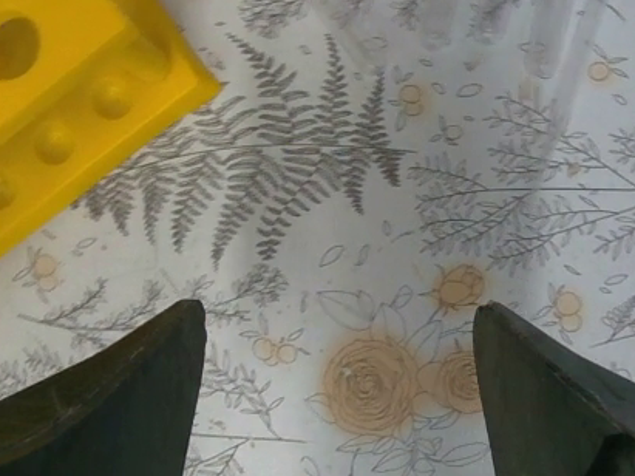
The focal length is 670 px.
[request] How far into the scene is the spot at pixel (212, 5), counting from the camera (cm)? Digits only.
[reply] 29.4
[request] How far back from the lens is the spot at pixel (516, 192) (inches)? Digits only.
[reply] 10.9
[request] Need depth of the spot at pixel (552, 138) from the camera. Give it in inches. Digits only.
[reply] 10.8
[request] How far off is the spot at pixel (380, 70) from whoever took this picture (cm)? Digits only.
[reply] 28.4
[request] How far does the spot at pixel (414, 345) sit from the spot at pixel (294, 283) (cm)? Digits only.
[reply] 5.8
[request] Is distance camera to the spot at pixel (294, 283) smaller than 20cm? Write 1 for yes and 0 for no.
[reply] 0
